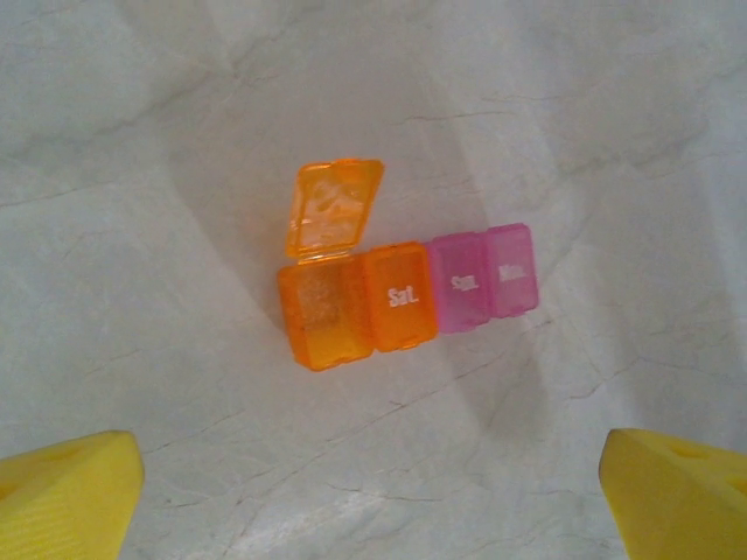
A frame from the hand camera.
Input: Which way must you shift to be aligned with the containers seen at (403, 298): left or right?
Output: Pretty sure it's right.
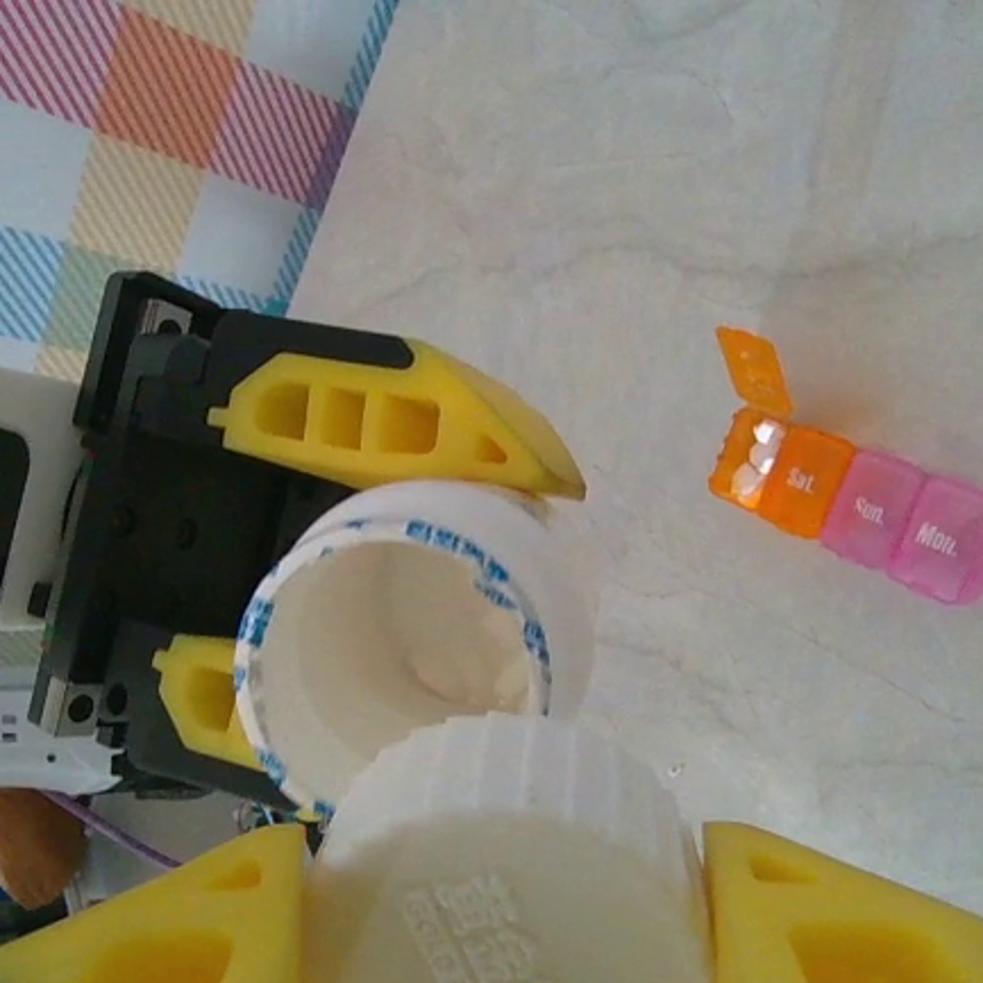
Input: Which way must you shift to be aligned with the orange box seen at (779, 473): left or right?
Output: Pretty sure it's right.
